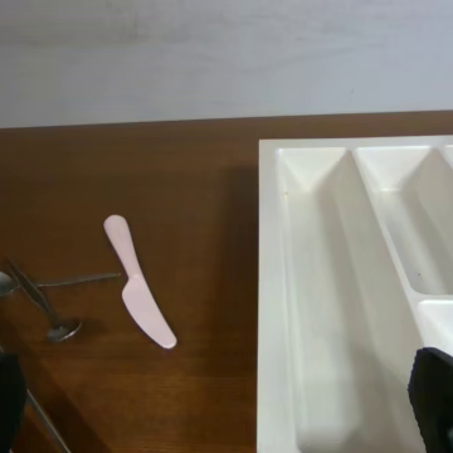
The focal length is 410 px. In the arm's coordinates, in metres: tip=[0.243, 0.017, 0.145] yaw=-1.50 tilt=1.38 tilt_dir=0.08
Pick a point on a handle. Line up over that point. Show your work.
Handle: pixel (116, 227)
Where the gripper would land: below the image
Offset right in the image ≈ -0.111 m
Offset up in the image ≈ 0.266 m
Image right, in the arm's axes = (cos(yaw), sin(yaw)) = (cos(-1.50), sin(-1.50)) = (0.071, -0.997)
Image up, in the arm's axes = (-sin(yaw), cos(yaw)) = (0.997, 0.071)
Move = offset right × image right + offset up × image up = -0.111 × (0.071, -0.997) + 0.266 × (0.997, 0.071) = (0.257, 0.130) m
Target = tip + move = (0.243, 0.017) + (0.257, 0.130) = (0.500, 0.147) m
Length of the move = √(0.257² + 0.130²) = 0.288 m
Lined up before moving (within 0.02 m)? 0.288 ≥ 0.02, so no
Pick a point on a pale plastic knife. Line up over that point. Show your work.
Pale plastic knife: pixel (136, 295)
Where the gripper would land: below the image
Offset right in the image ≈ -0.076 m
Offset up in the image ≈ 0.173 m
Image right, in the arm's axes = (cos(yaw), sin(yaw)) = (cos(-1.50), sin(-1.50)) = (0.071, -0.997)
Image up, in the arm's axes = (-sin(yaw), cos(yaw)) = (0.997, 0.071)
Move = offset right × image right + offset up × image up = -0.076 × (0.071, -0.997) + 0.173 × (0.997, 0.071) = (0.167, 0.088) m
Target = tip + move = (0.243, 0.017) + (0.167, 0.088) = (0.410, 0.105) m
Length of the move = √(0.167² + 0.088²) = 0.189 m
Lined up before moving (within 0.02 m)? 0.189 ≥ 0.02, so no
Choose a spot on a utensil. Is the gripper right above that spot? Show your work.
Utensil: pixel (63, 329)
Where the gripper would land: below the image
Offset right in the image ≈ -0.126 m
Offset up in the image ≈ 0.141 m
Image right, in the arm's axes = (cos(yaw), sin(yaw)) = (cos(-1.50), sin(-1.50)) = (0.071, -0.997)
Image up, in the arm's axes = (-sin(yaw), cos(yaw)) = (0.997, 0.071)
Move = offset right × image right + offset up × image up = -0.126 × (0.071, -0.997) + 0.141 × (0.997, 0.071) = (0.132, 0.136) m
Target = tip + move = (0.243, 0.017) + (0.132, 0.136) = (0.375, 0.153) m
Length of the move = √(0.132² + 0.136²) = 0.190 m
Lined up (within 0.02 m)? 0.190 ≥ 0.02, so no
